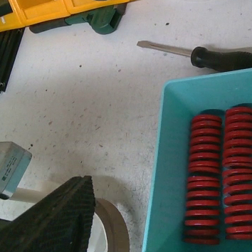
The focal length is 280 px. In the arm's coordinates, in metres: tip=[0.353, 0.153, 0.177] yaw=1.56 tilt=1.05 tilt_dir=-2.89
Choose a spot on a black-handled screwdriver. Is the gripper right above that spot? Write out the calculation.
Black-handled screwdriver: pixel (226, 56)
Where the gripper would land: (251, 220)
Error right in the picture ≈ -0.004 m
Error up in the picture ≈ 0.153 m
Picture right, in the arm's axes = (cos(yaw), sin(yaw)) = (cos(1.56), sin(1.56)) = (0.011, 1.000)
Picture up, in the arm's axes = (-sin(yaw), cos(yaw)) = (-1.000, 0.011)
Move = error right * picture right + error up * picture up = -0.004 * (0.011, 1.000) + 0.153 * (-1.000, 0.011) = (-0.153, -0.002) m
Target = tip + move = (0.353, 0.153) + (-0.153, -0.002) = (0.200, 0.151) m
Length of the move = sqrt((-0.153)^2 + (-0.002)^2) = 0.153 m
Lined up (within 0.02 m)? 0.153 >= 0.02, so no
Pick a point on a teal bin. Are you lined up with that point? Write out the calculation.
Teal bin: pixel (173, 127)
Where the gripper would land: (251, 220)
Error right in the picture ≈ -0.051 m
Error up in the picture ≈ 0.072 m
Picture right, in the arm's axes = (cos(yaw), sin(yaw)) = (cos(1.56), sin(1.56)) = (0.011, 1.000)
Picture up, in the arm's axes = (-sin(yaw), cos(yaw)) = (-1.000, 0.011)
Move = error right * picture right + error up * picture up = -0.051 * (0.011, 1.000) + 0.072 * (-1.000, 0.011) = (-0.073, -0.050) m
Target = tip + move = (0.353, 0.153) + (-0.073, -0.050) = (0.280, 0.103) m
Length of the move = sqrt((-0.073)^2 + (-0.050)^2) = 0.088 m
Lined up (within 0.02 m)? 0.088 >= 0.02, so no
